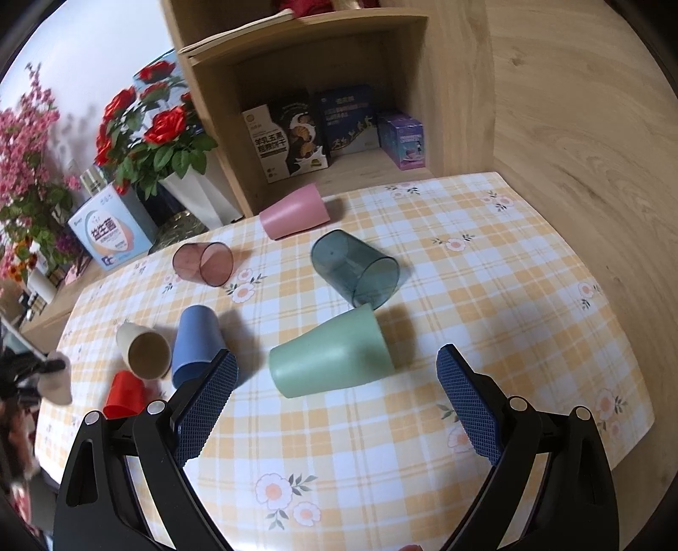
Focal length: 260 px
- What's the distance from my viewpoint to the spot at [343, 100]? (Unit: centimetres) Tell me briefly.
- It's 58.9 centimetres away.
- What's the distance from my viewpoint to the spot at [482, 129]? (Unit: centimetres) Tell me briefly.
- It's 40.7 centimetres away.
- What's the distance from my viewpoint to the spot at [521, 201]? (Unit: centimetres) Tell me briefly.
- It's 38.7 centimetres away.
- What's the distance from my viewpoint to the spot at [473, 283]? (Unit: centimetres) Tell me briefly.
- It's 29.8 centimetres away.
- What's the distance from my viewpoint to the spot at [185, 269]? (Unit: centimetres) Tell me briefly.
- It's 37.1 centimetres away.
